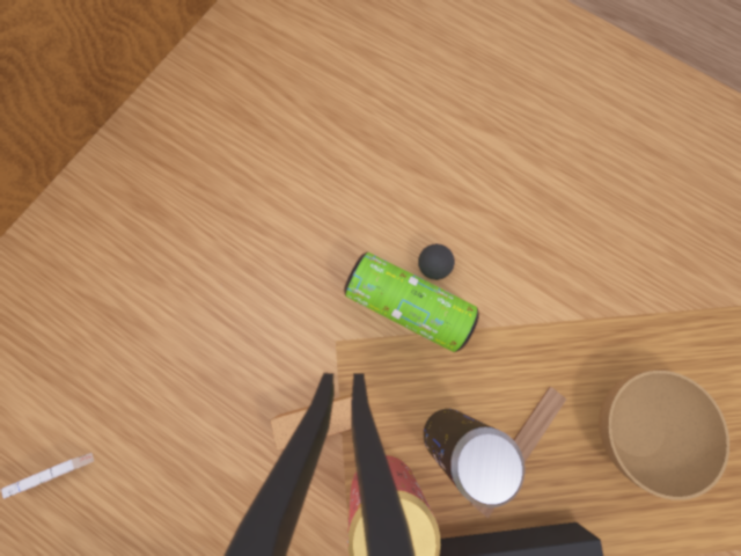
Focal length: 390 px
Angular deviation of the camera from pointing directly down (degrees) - 12°
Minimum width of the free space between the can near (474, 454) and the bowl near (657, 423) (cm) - 11.4 cm
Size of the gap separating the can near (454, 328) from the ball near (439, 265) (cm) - 0.7 cm
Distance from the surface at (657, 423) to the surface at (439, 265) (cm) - 28.1 cm
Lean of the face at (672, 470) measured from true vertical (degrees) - 39°
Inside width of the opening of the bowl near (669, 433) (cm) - 10.9 cm
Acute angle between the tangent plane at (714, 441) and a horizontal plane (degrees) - 81°
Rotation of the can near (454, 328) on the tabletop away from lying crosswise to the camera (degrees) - 27°
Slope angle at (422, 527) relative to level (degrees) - 0°
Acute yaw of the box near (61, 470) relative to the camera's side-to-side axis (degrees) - 23°
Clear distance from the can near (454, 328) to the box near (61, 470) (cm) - 29.6 cm
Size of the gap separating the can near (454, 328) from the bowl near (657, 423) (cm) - 14.4 cm
